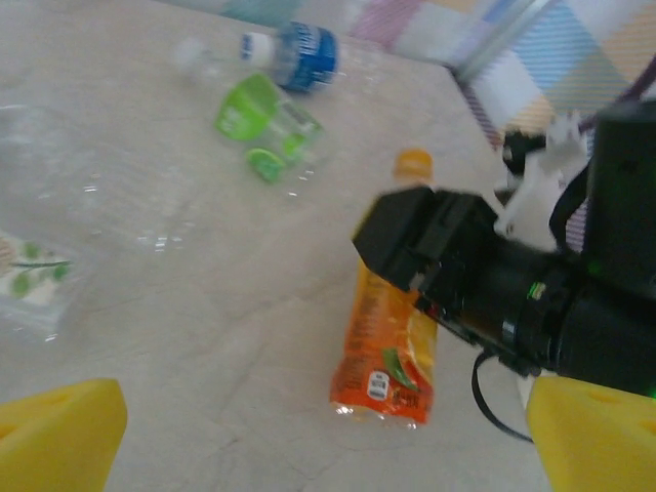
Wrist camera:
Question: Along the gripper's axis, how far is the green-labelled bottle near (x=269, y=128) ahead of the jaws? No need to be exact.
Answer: about 27 centimeters

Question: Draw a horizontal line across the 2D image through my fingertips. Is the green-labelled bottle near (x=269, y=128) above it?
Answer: yes

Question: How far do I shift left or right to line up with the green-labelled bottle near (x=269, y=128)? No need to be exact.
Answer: left by 4 centimeters

